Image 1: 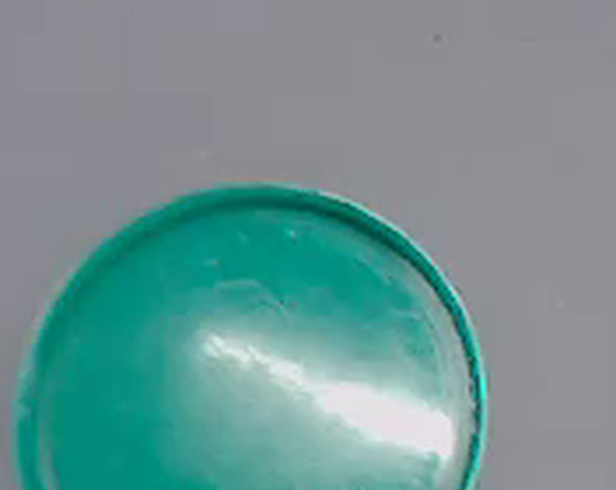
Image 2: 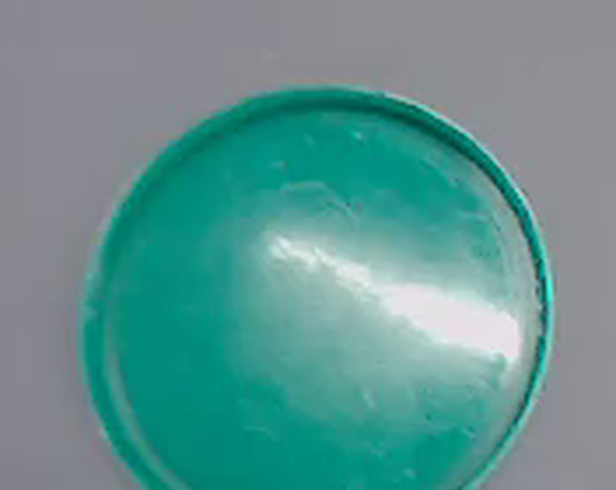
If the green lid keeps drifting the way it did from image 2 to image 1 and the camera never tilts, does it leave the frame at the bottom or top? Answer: bottom
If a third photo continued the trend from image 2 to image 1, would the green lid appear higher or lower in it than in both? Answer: lower
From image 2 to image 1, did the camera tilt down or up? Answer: up
